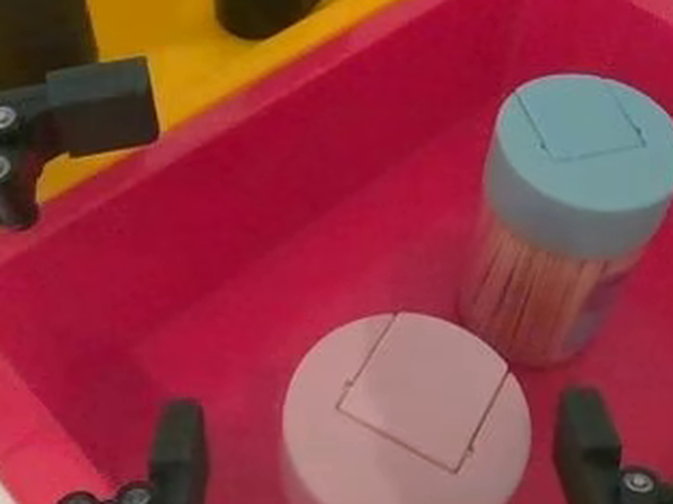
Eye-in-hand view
In this picture, how far from the camera is the point at (652,346), in centimeters? Just the number.
26.8
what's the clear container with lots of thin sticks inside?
it's a small round jar that looks full of toothpicks.
If you measured straight from the point at (183,33) to the point at (307,194) with a ruler, what would you get, in centimeters? Just the number.
10.7
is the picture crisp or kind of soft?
kind of soft and a bit blurry
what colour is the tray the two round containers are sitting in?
pinkish red
How far is the pink-lidded jar at (406,438) located from the point at (367,365), in centimeters? Just the number.
1.7
